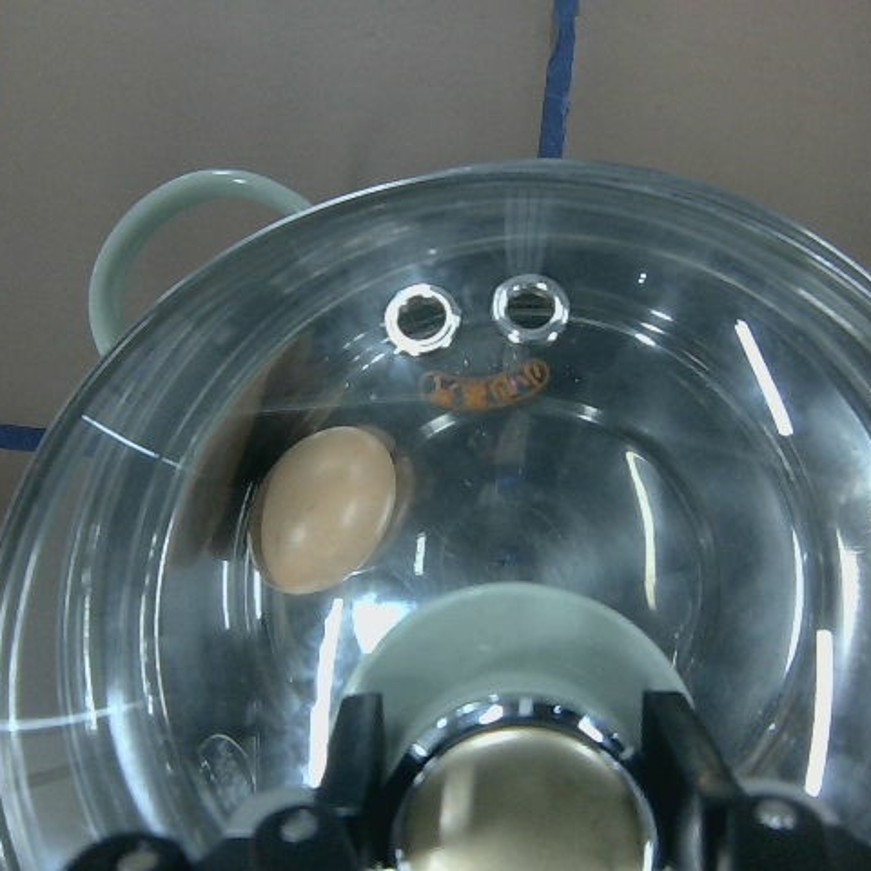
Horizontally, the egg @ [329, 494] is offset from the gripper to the left.
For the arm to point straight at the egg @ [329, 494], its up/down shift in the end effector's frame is 27mm up.
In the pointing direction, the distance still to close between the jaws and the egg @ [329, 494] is 108mm.
